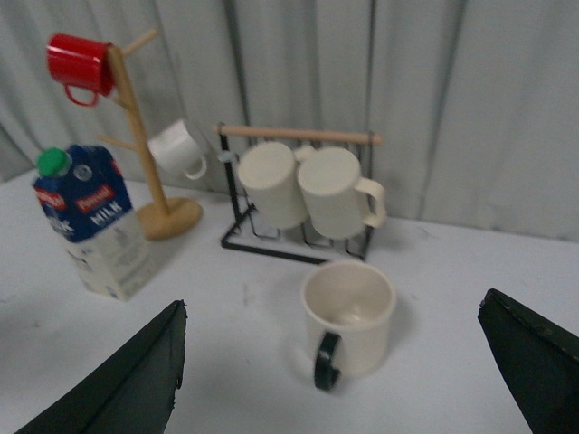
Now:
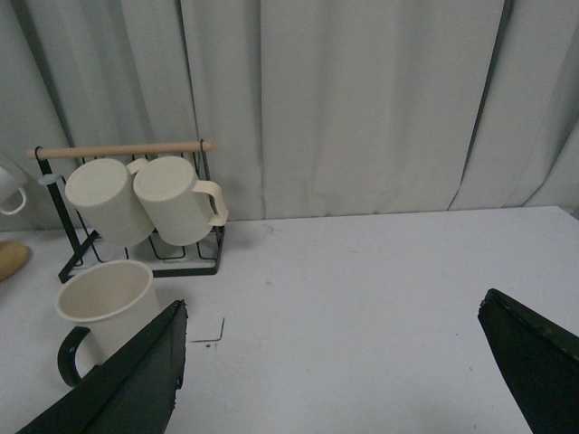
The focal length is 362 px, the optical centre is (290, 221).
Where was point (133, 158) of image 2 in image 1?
[299, 143]
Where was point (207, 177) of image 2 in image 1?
[369, 171]
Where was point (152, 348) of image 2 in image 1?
on the gripper
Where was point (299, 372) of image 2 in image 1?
[434, 410]
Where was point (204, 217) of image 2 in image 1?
[359, 214]
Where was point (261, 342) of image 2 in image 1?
[395, 361]
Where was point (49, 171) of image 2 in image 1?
[227, 147]
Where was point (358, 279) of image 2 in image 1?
hidden
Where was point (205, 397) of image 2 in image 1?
[330, 401]
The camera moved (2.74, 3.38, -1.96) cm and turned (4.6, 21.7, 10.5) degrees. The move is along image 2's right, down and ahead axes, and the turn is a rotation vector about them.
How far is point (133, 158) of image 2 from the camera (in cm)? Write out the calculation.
Match in image 1: (299, 143)
Lens distortion: small
Without the rotation = (299, 143) rotated by (-4.6, -21.7, -10.5) degrees = (145, 181)
Shift in y = 181 - 158 = 23 px
Pixels from centre = 181 - 221 = -40 px
Depth = (focal length * move down - pixels from centre * move ahead) / shift = (362 * 3.38 - (-40) * (-1.96)) / 23 = (1223.56 - 78.4) / 23 = 1145.16 / 23 = 49.8 cm
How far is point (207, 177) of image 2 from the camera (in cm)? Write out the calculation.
Match in image 1: (369, 171)
Lens distortion: small
Without the rotation = (369, 171) rotated by (-4.6, -21.7, -10.5) degrees = (223, 200)
Shift in y = 200 - 177 = 23 px
Pixels from centre = 200 - 221 = -21 px
Depth = (focal length * move down - pixels from centre * move ahead) / shift = (362 * 3.38 - (-21) * (-1.96)) / 23 = (1223.56 - 41.16) / 23 = 1182.4 / 23 = 51.4 cm
